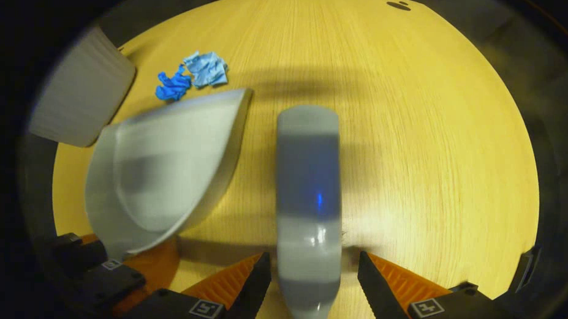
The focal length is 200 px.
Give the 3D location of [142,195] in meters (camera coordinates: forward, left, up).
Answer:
(0.170, 0.157, -0.036)

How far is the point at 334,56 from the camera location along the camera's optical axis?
187 mm

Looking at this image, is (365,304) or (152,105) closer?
(365,304)

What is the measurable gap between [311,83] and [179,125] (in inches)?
5.59

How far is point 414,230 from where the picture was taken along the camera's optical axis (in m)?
0.127

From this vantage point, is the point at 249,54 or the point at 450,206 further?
the point at 249,54

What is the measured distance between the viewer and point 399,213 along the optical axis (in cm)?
13.4

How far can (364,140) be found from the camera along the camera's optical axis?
15.6cm

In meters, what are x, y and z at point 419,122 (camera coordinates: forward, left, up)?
(0.153, -0.127, 0.046)

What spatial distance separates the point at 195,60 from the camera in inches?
7.06

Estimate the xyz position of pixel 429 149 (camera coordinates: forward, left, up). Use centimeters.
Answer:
(14.5, -13.2, 1.6)

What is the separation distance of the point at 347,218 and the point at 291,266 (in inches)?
2.52

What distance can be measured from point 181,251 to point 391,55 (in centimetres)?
33.4

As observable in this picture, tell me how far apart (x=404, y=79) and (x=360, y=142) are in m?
0.108

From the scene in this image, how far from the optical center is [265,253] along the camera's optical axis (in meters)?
0.131

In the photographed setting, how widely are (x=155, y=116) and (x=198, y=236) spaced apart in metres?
0.163

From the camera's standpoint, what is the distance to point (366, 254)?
118mm

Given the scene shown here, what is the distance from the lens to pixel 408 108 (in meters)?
0.159

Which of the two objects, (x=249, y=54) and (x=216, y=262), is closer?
(x=216, y=262)

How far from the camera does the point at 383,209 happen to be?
0.138 m

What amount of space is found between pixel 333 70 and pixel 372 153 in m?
0.108
